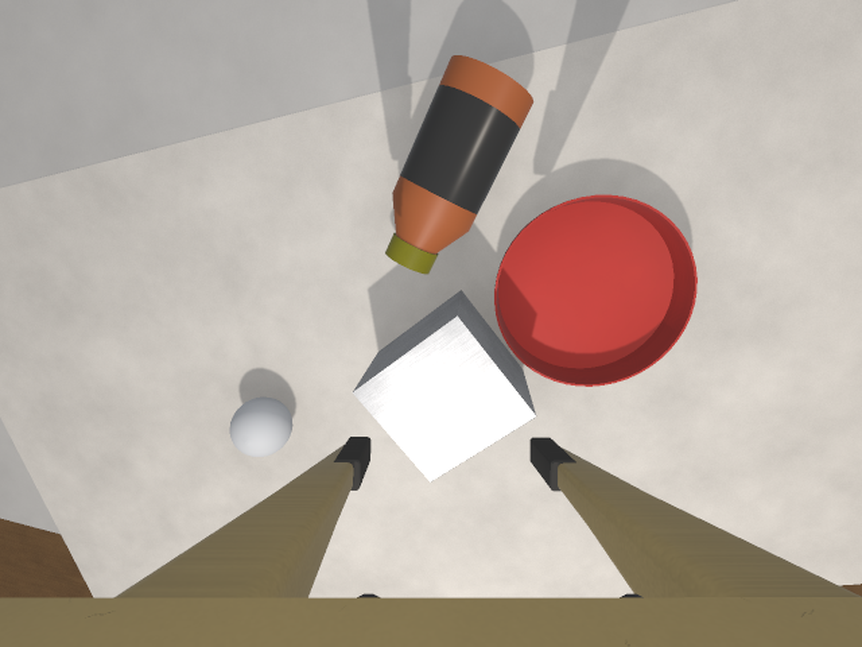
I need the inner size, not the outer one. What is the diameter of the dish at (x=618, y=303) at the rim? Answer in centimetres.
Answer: roughly 11.5cm
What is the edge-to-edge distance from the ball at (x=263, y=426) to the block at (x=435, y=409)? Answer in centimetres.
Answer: roughly 7.9cm
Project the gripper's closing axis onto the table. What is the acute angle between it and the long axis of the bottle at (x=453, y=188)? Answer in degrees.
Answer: roughly 65 deg
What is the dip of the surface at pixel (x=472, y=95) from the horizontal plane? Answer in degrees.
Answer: roughly 10 deg
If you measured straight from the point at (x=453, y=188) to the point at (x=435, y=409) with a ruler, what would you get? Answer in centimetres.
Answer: roughly 12.1cm
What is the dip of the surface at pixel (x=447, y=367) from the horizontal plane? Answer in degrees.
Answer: roughly 0 deg
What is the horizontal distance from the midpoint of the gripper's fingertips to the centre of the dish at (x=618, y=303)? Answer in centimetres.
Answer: roughly 8.7cm
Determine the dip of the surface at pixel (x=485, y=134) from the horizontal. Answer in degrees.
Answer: roughly 24 deg
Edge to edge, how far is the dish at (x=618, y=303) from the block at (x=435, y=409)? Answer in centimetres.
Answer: roughly 0.5cm
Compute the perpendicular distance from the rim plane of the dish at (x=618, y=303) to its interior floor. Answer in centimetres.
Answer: roughly 2.2cm
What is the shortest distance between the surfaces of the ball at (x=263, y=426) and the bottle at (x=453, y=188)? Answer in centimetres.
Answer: roughly 14.0cm
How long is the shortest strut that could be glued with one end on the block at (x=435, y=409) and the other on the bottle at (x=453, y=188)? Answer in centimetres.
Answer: roughly 2.4cm
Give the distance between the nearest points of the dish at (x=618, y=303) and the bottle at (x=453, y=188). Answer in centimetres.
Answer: roughly 2.6cm
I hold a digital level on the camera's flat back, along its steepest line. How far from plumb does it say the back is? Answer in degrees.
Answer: roughly 73 deg
